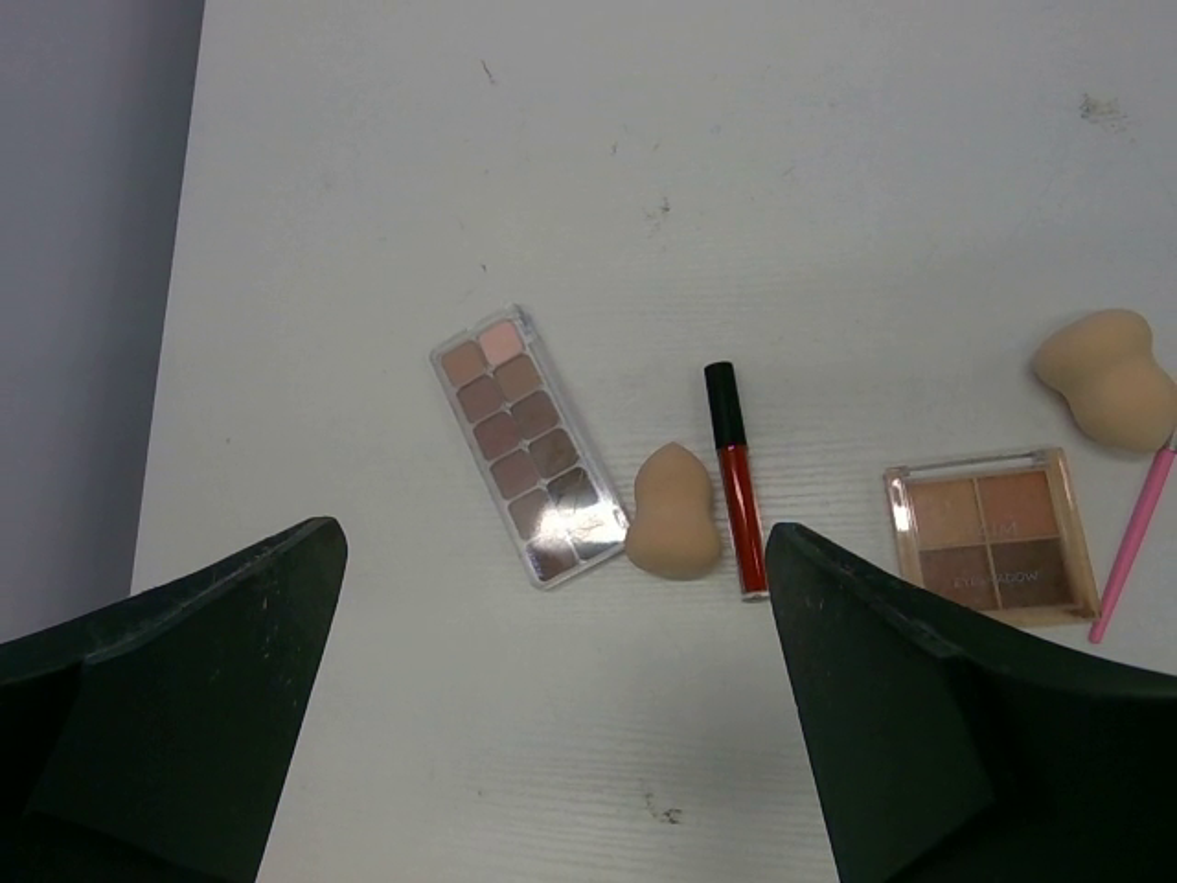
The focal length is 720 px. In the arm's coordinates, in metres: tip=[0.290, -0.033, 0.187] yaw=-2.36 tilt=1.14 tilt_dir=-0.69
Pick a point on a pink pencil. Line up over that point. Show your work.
Pink pencil: pixel (1150, 495)
Where the gripper would land: (652, 586)
Error right in the image ≈ 0.196 m
Error up in the image ≈ 0.033 m
Image right, in the arm's axes = (cos(yaw), sin(yaw)) = (cos(-2.36), sin(-2.36)) = (-0.710, -0.704)
Image up, in the arm's axes = (-sin(yaw), cos(yaw)) = (0.704, -0.710)
Move = error right · image right + error up · image up = 0.196 · (-0.710, -0.704) + 0.033 · (0.704, -0.710) = (-0.116, -0.161) m
Goal = tip + move = (0.290, -0.033) + (-0.116, -0.161) = (0.174, -0.194) m
Length of the move = √((-0.116)² + (-0.161)²) = 0.198 m
Lined up already (within 0.02 m)? 0.198 ≥ 0.02, so no
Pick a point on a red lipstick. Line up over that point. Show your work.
Red lipstick: pixel (721, 376)
Where the gripper would land: (652, 586)
Error right in the image ≈ 0.034 m
Error up in the image ≈ 0.089 m
Image right, in the arm's axes = (cos(yaw), sin(yaw)) = (cos(-2.36), sin(-2.36)) = (-0.710, -0.704)
Image up, in the arm's axes = (-sin(yaw), cos(yaw)) = (0.704, -0.710)
Move = error right · image right + error up · image up = 0.034 · (-0.710, -0.704) + 0.089 · (0.704, -0.710) = (0.039, -0.087) m
Goal = tip + move = (0.290, -0.033) + (0.039, -0.087) = (0.329, -0.120) m
Length of the move = √(0.039² + (-0.087)²) = 0.095 m
Lined up already (within 0.02 m)? 0.095 ≥ 0.02, so no
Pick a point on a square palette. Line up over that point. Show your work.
Square palette: pixel (986, 525)
Where the gripper would land: (652, 586)
Error right in the image ≈ 0.135 m
Error up in the image ≈ 0.021 m
Image right, in the arm's axes = (cos(yaw), sin(yaw)) = (cos(-2.36), sin(-2.36)) = (-0.710, -0.704)
Image up, in the arm's axes = (-sin(yaw), cos(yaw)) = (0.704, -0.710)
Move = error right · image right + error up · image up = 0.135 · (-0.710, -0.704) + 0.021 · (0.704, -0.710) = (-0.081, -0.110) m
Goal = tip + move = (0.290, -0.033) + (-0.081, -0.110) = (0.209, -0.143) m
Length of the move = √((-0.081)² + (-0.110)²) = 0.137 m
Lined up already (within 0.02 m)? 0.137 ≥ 0.02, so no
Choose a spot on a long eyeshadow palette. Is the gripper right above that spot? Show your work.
Long eyeshadow palette: pixel (558, 501)
Where the gripper would land: (652, 586)
Error right in the image ≈ -0.041 m
Error up in the image ≈ 0.038 m
Image right, in the arm's axes = (cos(yaw), sin(yaw)) = (cos(-2.36), sin(-2.36)) = (-0.710, -0.704)
Image up, in the arm's axes = (-sin(yaw), cos(yaw)) = (0.704, -0.710)
Move = error right · image right + error up · image up = -0.041 · (-0.710, -0.704) + 0.038 · (0.704, -0.710) = (0.056, 0.002) m
Goal = tip + move = (0.290, -0.033) + (0.056, 0.002) = (0.346, -0.031) m
Length of the move = √(0.056² + 0.002²) = 0.056 m
Lined up (within 0.02 m)? 0.056 ≥ 0.02, so no
